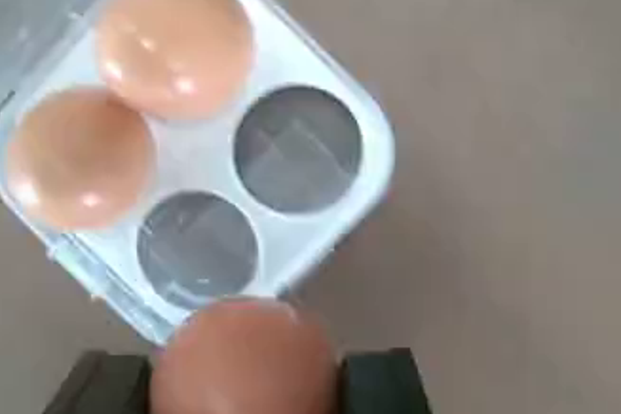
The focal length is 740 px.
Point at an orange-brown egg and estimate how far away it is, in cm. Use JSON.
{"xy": [80, 152], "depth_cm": 21.1}
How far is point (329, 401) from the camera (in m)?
0.131
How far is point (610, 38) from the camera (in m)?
0.246
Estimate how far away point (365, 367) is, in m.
0.132
